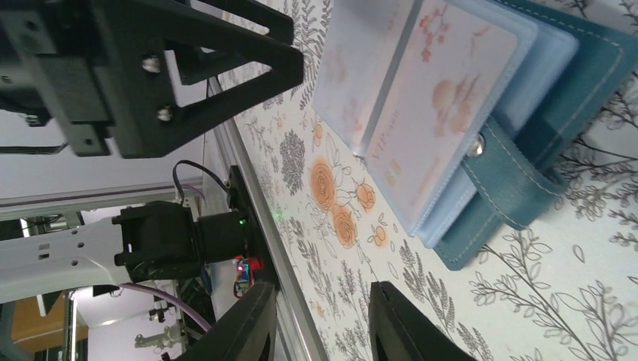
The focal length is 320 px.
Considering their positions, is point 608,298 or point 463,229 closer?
point 608,298

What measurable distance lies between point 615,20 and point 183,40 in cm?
14.1

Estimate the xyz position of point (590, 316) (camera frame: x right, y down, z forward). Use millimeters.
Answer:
(89, 44, 106)

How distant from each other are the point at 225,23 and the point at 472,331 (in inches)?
6.76

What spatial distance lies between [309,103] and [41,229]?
0.894 metres

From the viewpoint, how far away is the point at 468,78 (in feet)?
0.380

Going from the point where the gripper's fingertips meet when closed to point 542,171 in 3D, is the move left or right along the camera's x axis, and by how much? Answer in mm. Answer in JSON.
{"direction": "right", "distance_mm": 72}

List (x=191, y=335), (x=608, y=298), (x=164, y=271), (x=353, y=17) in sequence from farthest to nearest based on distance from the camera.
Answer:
(x=191, y=335)
(x=164, y=271)
(x=353, y=17)
(x=608, y=298)

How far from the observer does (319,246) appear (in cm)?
27.5

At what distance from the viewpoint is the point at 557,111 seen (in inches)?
3.96

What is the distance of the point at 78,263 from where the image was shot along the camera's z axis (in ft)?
1.045

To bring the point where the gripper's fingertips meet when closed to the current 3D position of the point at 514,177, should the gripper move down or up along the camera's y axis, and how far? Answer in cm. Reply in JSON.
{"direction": "up", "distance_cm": 3.6}

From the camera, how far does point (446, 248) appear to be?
14.4cm

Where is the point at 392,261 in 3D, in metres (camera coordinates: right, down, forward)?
(0.043, 0.046, 0.193)

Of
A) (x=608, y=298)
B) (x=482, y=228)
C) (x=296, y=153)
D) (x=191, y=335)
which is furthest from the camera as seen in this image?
(x=191, y=335)

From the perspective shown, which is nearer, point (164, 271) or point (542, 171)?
point (542, 171)

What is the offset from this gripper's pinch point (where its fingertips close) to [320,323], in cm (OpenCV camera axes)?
(-0.2, 9.3, 19.7)

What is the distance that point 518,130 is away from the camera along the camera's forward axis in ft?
0.350

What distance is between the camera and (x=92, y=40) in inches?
4.67

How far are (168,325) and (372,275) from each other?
3904mm

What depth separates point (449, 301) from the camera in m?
0.157

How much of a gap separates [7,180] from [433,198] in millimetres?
762

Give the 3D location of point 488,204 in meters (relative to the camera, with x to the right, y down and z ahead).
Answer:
(0.062, 0.008, 0.118)

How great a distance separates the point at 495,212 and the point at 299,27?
215 mm

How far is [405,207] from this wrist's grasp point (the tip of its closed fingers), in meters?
0.075

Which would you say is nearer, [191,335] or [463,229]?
[463,229]

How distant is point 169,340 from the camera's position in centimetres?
269.3
